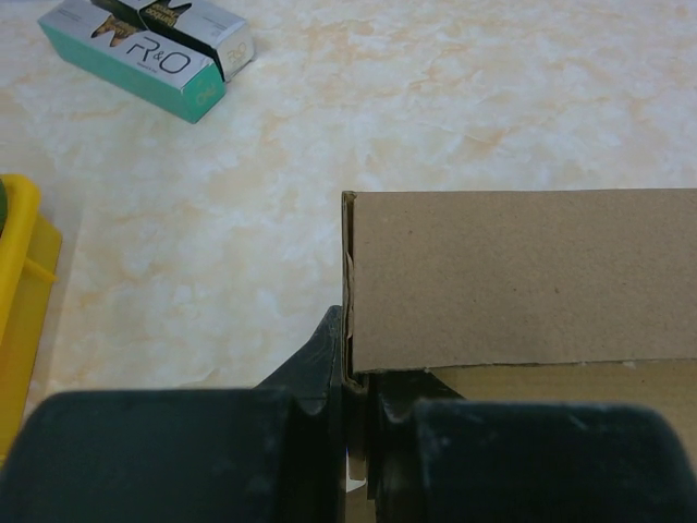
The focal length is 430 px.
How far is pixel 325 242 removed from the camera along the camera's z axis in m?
0.344

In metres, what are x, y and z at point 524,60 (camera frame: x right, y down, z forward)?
(0.176, -0.209, 0.436)

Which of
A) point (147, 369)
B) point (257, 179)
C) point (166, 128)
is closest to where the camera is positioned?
point (147, 369)

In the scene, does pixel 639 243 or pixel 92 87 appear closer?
pixel 639 243

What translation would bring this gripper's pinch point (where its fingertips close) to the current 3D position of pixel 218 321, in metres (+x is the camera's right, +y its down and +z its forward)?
(-0.101, 0.025, 0.166)

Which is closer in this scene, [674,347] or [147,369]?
[674,347]

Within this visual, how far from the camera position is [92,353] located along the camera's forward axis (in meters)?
0.305

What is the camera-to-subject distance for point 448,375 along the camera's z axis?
0.161m

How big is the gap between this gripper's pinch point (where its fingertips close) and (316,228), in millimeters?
208

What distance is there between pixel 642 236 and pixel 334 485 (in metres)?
0.083

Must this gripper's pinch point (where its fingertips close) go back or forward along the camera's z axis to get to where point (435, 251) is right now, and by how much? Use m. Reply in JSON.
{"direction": "back", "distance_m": 0.056}

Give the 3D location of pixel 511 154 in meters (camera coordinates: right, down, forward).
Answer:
(0.142, -0.097, 0.382)

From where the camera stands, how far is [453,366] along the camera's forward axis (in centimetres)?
7.7

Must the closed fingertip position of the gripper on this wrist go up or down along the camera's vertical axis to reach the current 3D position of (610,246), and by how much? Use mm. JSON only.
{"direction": "up", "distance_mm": 23}

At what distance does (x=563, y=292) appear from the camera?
85 millimetres

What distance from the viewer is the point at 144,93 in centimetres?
40.4

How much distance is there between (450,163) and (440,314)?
1.038 feet

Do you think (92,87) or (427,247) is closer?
(427,247)

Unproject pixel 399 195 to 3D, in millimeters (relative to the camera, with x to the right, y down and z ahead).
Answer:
(11, -16, 104)

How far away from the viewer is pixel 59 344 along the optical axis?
0.308 metres

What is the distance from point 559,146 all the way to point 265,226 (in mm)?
273

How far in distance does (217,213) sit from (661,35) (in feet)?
1.633

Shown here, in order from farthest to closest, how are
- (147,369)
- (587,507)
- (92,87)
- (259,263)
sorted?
1. (92,87)
2. (259,263)
3. (147,369)
4. (587,507)

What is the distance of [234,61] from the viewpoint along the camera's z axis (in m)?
0.417

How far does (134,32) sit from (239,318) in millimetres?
302

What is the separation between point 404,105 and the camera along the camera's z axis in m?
0.410
